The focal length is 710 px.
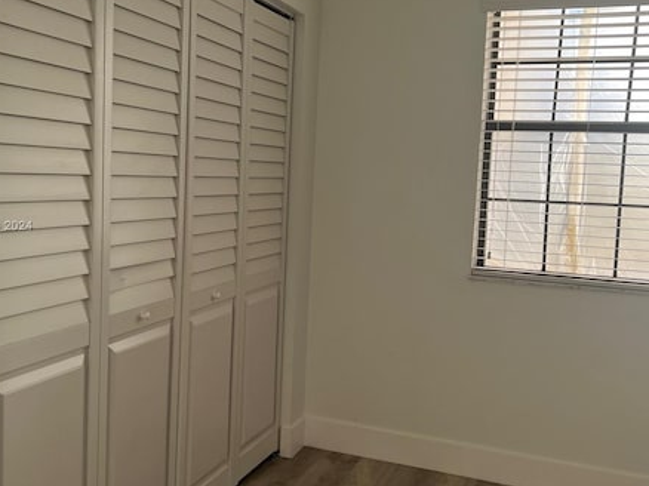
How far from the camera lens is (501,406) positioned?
312 cm

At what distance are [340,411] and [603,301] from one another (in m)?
1.29

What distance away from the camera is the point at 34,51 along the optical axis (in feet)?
5.55

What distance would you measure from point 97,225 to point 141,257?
0.84ft

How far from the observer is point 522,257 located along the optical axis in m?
3.06

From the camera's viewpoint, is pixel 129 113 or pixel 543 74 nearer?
pixel 129 113

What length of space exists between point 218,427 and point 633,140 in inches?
78.9

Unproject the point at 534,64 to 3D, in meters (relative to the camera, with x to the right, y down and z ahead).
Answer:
(0.88, -0.75, 2.97)

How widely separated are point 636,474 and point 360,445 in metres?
1.18

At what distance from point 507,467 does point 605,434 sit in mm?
436

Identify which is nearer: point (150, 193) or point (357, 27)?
point (150, 193)

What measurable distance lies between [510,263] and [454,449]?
87cm

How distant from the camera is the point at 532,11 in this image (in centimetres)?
295

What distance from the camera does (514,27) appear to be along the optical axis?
2.96m

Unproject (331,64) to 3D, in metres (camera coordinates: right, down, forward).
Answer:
(0.03, -0.82, 3.24)

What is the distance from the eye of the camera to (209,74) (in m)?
2.46

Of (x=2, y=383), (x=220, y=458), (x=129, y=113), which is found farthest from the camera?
(x=220, y=458)

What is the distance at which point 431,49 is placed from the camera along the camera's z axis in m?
3.08

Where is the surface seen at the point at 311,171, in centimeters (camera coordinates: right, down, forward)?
(-6, -34, 330)

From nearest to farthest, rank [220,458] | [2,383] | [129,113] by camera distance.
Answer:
[2,383], [129,113], [220,458]

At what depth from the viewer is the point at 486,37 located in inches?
118

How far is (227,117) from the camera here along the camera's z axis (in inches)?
102

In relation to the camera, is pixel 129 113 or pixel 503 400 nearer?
pixel 129 113
